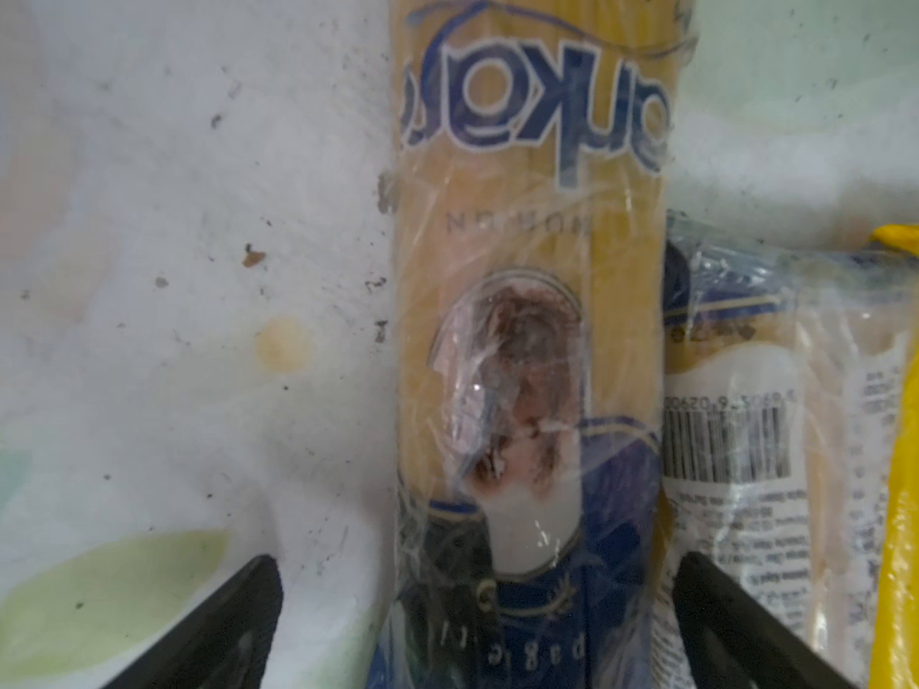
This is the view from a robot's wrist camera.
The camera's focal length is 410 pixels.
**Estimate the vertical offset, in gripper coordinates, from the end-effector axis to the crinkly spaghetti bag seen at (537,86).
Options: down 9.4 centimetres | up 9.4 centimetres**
up 9.4 centimetres

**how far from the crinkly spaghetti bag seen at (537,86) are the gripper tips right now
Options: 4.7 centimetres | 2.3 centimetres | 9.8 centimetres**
9.8 centimetres

